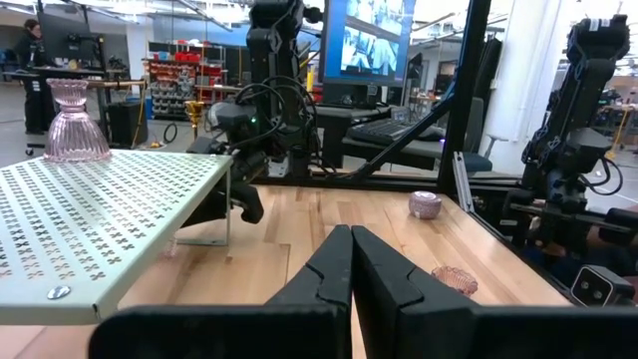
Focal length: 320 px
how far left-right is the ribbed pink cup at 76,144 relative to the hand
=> 0.267 m to the left
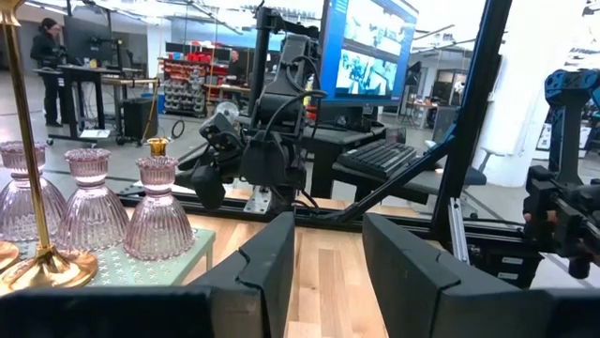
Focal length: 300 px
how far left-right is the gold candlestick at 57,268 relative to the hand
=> 0.212 m to the left
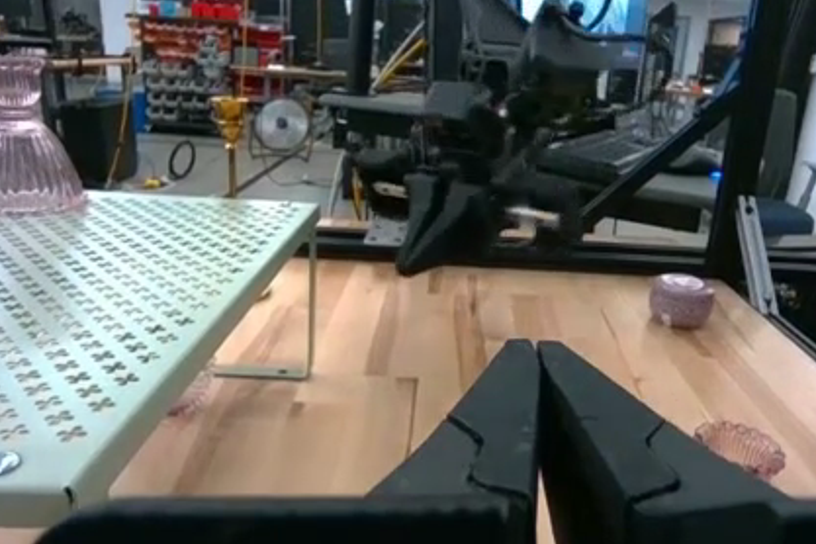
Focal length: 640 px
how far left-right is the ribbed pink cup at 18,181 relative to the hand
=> 0.259 m to the left
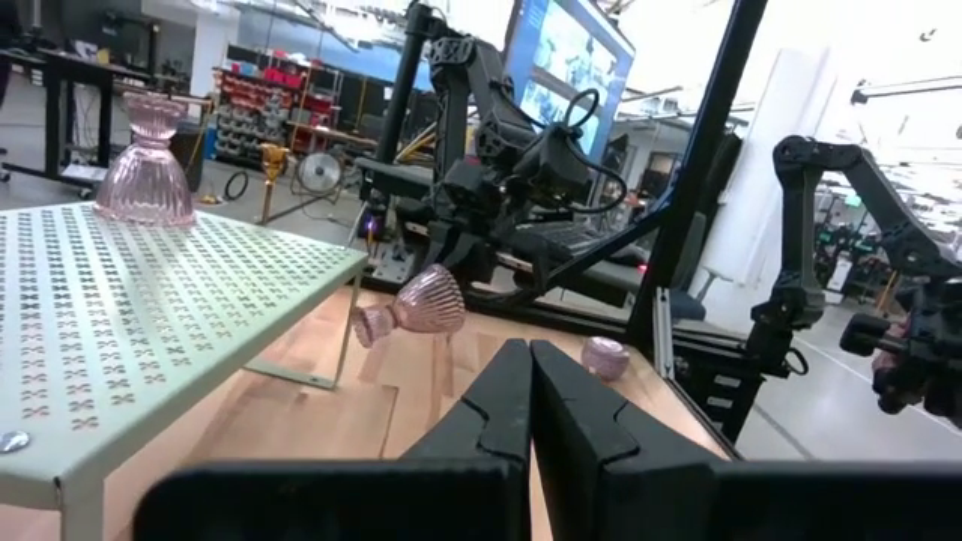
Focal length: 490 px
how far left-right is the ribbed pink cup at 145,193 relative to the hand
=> 0.237 m to the left
